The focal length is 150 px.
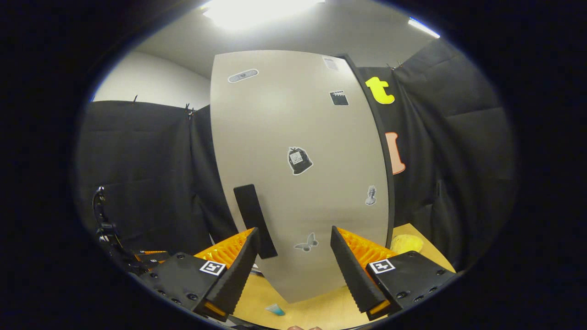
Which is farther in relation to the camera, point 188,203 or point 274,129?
point 188,203

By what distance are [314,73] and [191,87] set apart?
2.532 metres

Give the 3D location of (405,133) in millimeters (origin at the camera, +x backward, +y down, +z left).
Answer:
(-768, -277, -769)

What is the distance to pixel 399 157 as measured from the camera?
0.780 m

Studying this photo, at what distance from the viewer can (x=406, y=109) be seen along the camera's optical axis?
0.745 m

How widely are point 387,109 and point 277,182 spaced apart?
97.0cm

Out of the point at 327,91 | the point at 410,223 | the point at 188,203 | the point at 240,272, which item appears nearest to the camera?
the point at 240,272

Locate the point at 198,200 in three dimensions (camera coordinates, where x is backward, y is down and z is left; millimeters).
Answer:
(-949, 282, 754)

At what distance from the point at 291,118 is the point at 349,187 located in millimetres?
194

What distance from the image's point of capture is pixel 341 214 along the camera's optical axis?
11.06 inches

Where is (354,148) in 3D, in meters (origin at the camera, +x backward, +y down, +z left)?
(-0.273, -0.046, -0.120)

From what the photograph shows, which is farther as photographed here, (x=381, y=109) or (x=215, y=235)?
(x=215, y=235)

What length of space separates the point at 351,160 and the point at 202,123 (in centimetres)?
113.4

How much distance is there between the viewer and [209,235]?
36.94 inches

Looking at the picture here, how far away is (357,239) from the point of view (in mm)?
114

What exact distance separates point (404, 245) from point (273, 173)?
0.655m

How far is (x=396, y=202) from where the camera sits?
2.584 ft

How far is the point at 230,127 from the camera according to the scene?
28.1 cm

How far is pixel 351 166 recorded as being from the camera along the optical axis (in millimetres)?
275

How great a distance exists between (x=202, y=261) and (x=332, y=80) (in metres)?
0.386

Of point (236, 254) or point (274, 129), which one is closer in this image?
point (236, 254)

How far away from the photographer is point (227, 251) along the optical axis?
0.303 ft

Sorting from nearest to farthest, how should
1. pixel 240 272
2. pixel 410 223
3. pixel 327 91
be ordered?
1. pixel 240 272
2. pixel 327 91
3. pixel 410 223
